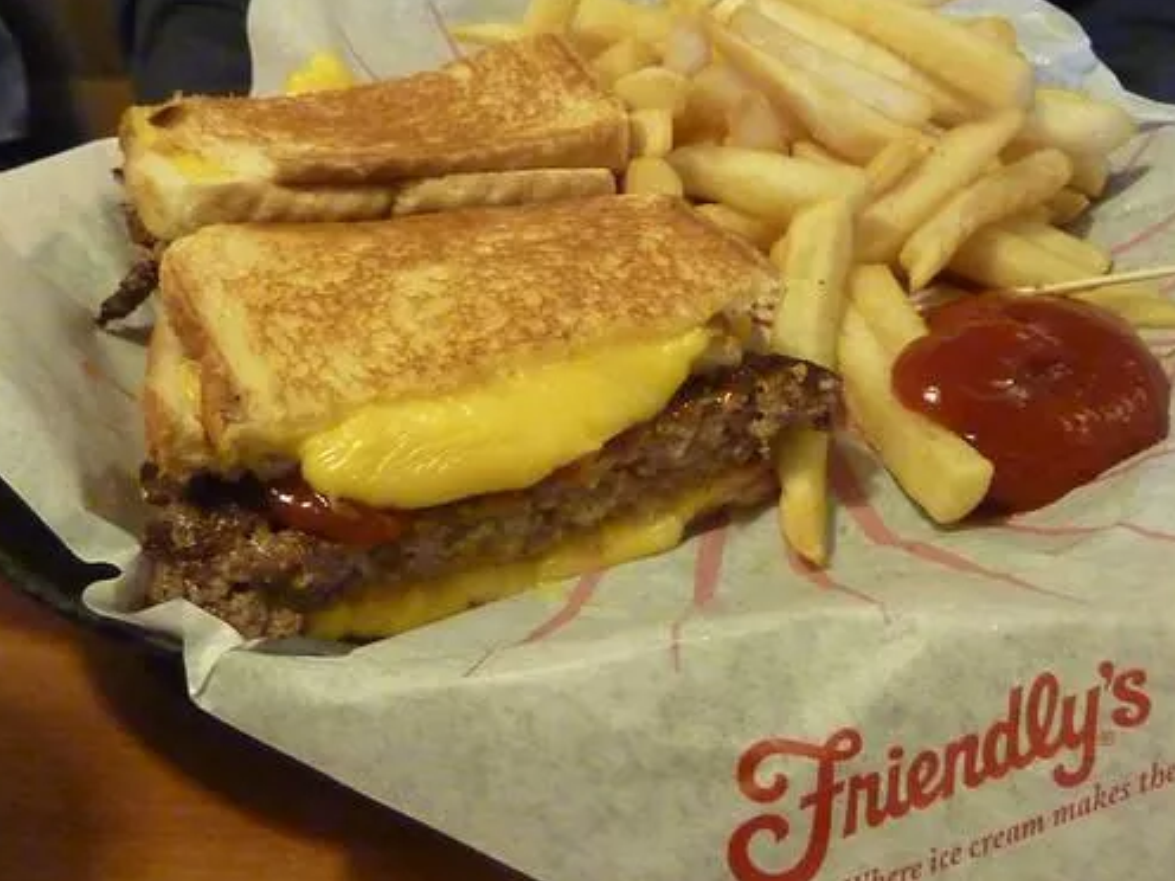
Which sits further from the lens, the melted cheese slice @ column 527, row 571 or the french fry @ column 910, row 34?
The french fry.

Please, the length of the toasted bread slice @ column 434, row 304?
Roughly 106 mm.

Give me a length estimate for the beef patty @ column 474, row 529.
Roughly 123 mm.

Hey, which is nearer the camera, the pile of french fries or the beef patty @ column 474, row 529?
The beef patty.

